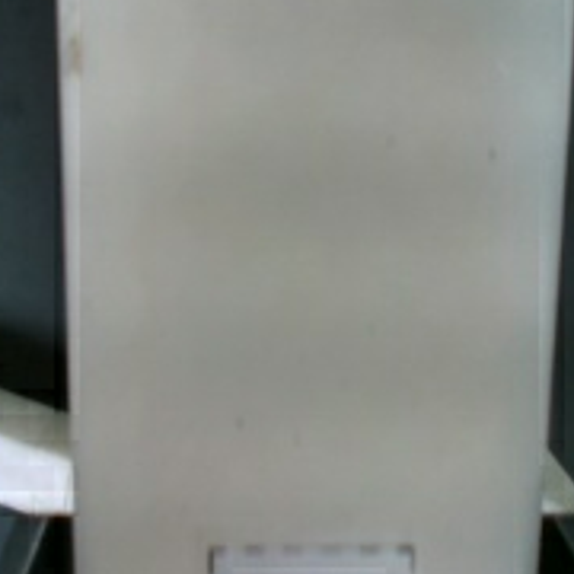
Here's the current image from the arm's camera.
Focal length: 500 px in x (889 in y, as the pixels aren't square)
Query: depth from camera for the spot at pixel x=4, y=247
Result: 10.1 inches
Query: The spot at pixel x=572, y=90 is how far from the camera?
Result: 10.6 inches
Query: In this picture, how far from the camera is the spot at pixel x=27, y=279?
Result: 10.3 inches
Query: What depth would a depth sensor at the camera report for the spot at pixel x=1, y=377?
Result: 10.5 inches
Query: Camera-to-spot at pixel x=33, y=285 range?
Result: 10.3 inches
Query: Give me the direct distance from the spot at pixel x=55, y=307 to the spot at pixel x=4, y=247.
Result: 1.2 inches
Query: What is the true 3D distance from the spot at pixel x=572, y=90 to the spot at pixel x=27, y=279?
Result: 11.4 inches
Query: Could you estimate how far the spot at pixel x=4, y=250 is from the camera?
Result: 10.1 inches
